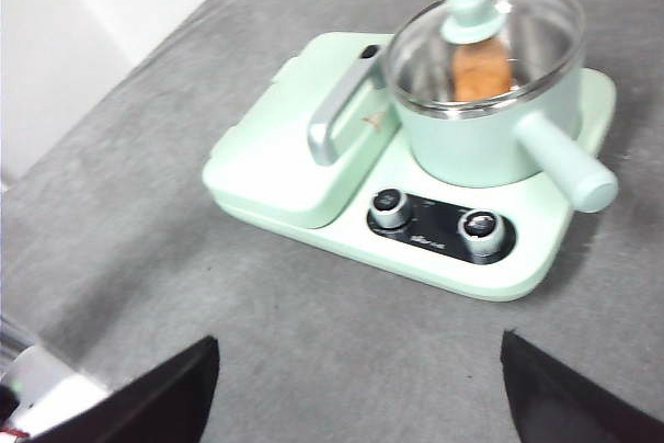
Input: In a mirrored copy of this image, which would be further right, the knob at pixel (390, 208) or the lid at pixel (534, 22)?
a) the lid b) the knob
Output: b) the knob
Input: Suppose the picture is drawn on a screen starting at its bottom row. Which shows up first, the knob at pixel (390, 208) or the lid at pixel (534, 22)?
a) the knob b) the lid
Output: a) the knob
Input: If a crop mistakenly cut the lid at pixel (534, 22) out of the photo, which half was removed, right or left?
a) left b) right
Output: b) right
